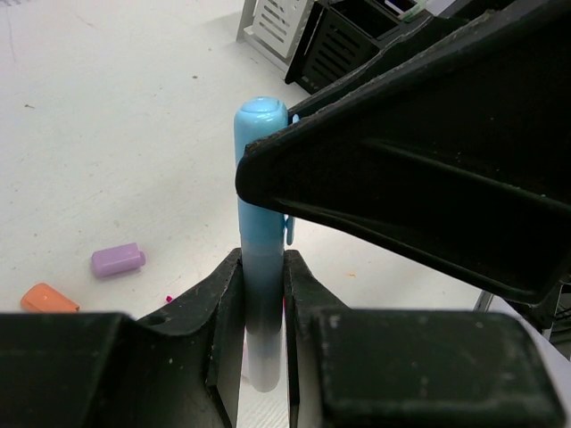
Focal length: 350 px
(1) Is the orange marker at pixel (42, 299) less than 60 cm from where the fingers end? Return JSON.
Solution: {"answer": true}
(2) Under 3 cm from my fingertips to the light-blue marker at pixel (262, 116)? Return JSON.
Solution: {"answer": false}
